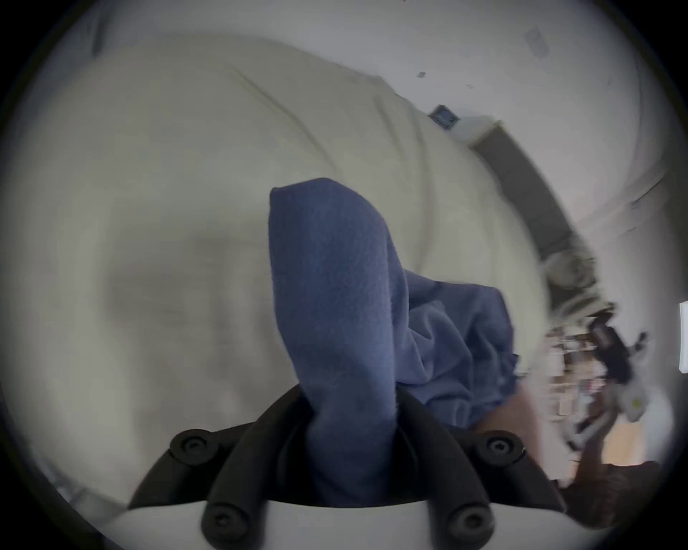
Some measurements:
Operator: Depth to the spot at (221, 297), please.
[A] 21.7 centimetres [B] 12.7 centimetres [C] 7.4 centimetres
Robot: B
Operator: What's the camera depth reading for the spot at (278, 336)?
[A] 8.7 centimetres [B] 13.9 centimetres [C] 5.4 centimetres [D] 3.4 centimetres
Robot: B
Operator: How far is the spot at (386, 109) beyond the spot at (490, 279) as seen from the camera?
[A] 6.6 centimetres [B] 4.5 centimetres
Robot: A
